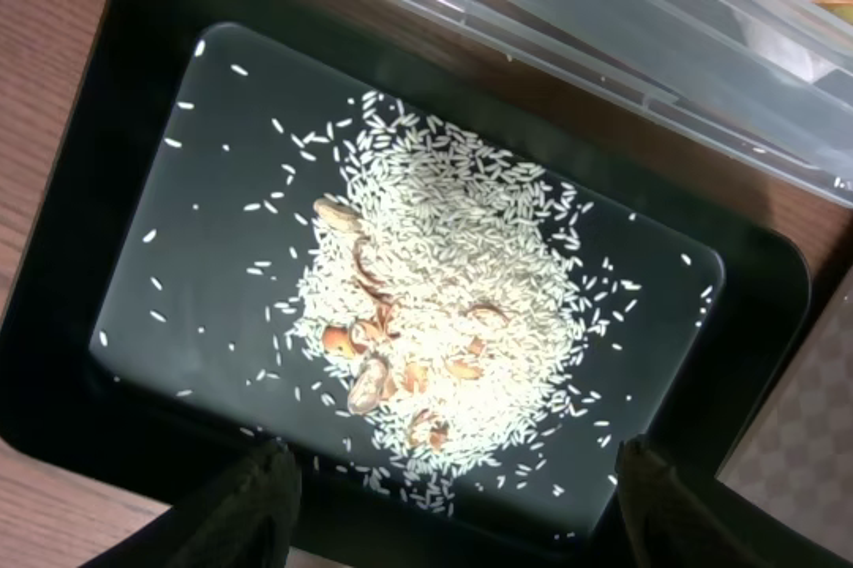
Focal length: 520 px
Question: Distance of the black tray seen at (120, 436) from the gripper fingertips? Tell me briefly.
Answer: 7.1 in in a straight line.

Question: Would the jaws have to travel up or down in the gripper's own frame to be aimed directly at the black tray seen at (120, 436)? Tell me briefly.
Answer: The gripper should go down.

